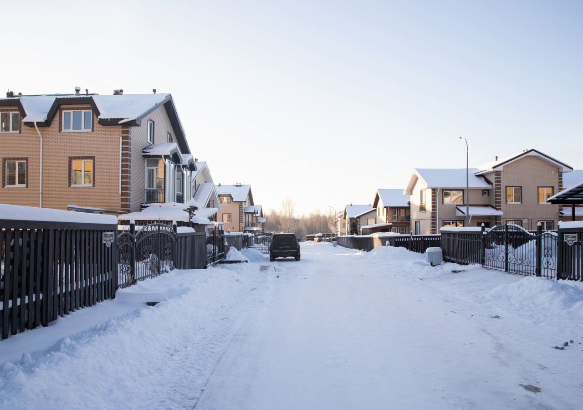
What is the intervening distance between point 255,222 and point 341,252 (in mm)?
40184

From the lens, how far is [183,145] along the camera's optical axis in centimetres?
3291

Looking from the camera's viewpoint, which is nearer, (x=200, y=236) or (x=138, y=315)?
(x=138, y=315)

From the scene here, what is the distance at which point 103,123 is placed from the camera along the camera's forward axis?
22953mm

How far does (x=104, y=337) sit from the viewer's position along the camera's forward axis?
17.8 feet

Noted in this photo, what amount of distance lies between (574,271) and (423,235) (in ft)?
54.1

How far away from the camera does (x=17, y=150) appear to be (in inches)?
932

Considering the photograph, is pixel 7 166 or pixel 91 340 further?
pixel 7 166

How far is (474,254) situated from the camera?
15984 millimetres

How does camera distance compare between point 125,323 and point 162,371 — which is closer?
point 162,371

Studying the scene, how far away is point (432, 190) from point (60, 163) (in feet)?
106

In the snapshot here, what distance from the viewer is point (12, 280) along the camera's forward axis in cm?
566

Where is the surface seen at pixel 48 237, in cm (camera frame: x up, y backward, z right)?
(-53, -656, -398)

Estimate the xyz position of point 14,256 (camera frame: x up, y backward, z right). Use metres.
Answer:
(-0.73, -5.65, -3.91)

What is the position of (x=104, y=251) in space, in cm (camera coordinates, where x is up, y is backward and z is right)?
(-101, -862, -403)

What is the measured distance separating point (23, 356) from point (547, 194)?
44.9 meters

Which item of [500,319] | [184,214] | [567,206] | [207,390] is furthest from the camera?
[567,206]

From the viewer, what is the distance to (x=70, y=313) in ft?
23.0

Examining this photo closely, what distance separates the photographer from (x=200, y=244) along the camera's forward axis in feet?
54.5

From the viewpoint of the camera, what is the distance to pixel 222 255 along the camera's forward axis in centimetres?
2180

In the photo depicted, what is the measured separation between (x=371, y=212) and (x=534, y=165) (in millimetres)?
33656

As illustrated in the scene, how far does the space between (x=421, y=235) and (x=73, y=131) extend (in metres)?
22.4

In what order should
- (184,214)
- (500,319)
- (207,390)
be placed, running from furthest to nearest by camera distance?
(184,214), (500,319), (207,390)
